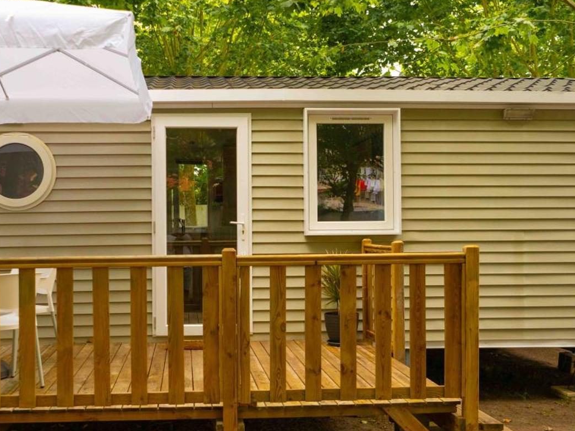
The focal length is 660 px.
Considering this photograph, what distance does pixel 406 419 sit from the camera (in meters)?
3.56

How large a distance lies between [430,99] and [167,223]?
241 cm

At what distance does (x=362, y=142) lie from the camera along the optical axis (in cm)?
567

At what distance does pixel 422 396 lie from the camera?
352 centimetres

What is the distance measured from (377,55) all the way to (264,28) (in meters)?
2.93

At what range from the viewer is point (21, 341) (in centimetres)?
321

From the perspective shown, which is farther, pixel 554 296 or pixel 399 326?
pixel 554 296

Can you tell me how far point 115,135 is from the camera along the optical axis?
5332 millimetres

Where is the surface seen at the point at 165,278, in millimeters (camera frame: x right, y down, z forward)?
(-965, 502, 5129)

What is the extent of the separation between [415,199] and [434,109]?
0.79 metres

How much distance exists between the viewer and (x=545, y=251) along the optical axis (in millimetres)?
5862

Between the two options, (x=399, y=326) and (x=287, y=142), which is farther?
(x=287, y=142)

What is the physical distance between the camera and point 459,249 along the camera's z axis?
587 cm

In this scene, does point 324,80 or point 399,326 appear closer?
point 399,326

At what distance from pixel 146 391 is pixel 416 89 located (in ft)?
11.5

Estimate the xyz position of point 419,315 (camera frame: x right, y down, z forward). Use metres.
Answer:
(0.68, 0.52, 3.49)

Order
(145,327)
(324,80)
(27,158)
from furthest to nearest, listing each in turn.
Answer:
1. (324,80)
2. (27,158)
3. (145,327)

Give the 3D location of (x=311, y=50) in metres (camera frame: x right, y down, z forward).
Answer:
(0.45, -3.30, 13.30)

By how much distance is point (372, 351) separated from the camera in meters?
4.55

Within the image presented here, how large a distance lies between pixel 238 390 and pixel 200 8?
33.8 ft

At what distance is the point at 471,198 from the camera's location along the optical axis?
5785 millimetres

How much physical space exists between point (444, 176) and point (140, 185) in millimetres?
2575

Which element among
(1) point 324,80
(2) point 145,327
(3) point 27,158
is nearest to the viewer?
(2) point 145,327
